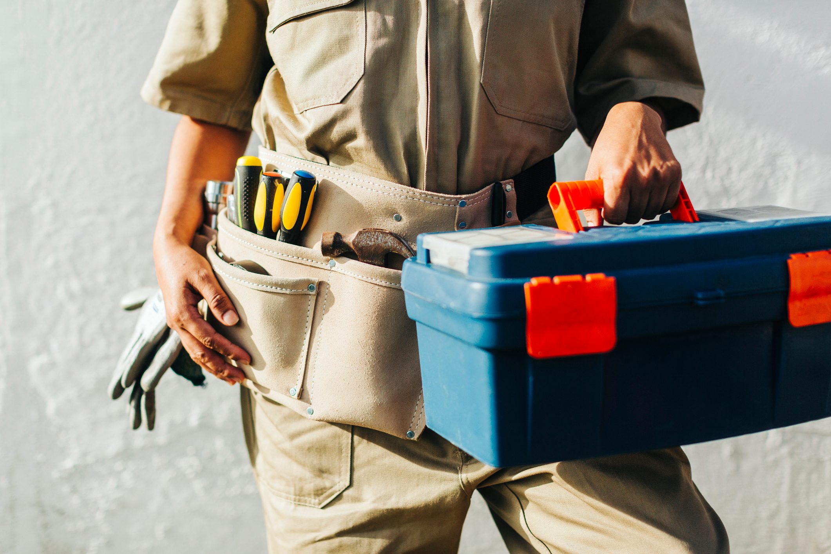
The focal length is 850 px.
> Edge to edge, how wide is the work glove at x=149, y=357 in metres? Answer in JSON.
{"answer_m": 0.094}
> Please, the length of the suede tool pouch in metres? Answer in JSON.
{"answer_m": 0.265}
> Say which is nearer to the lens: the work glove at x=149, y=357 or the yellow handled screwdriver at x=246, y=190. Answer in JSON.
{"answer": "yellow handled screwdriver"}
> Give me the range from the camera to the suede tool pouch. In metres, please. Answer in JSON.
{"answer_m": 0.818}
